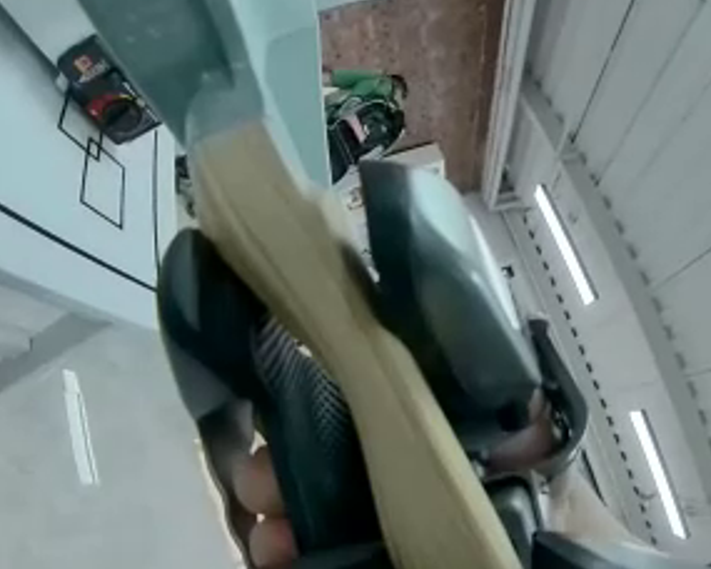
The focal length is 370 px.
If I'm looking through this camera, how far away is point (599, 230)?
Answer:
about 2.6 m
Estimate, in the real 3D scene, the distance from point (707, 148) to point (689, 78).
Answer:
about 0.4 m
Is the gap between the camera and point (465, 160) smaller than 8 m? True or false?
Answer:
true
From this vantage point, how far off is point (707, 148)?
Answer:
about 1.4 m
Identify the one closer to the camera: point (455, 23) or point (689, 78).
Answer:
point (689, 78)
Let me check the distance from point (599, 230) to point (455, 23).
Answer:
about 2.0 m
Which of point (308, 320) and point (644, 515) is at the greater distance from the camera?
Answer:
point (644, 515)
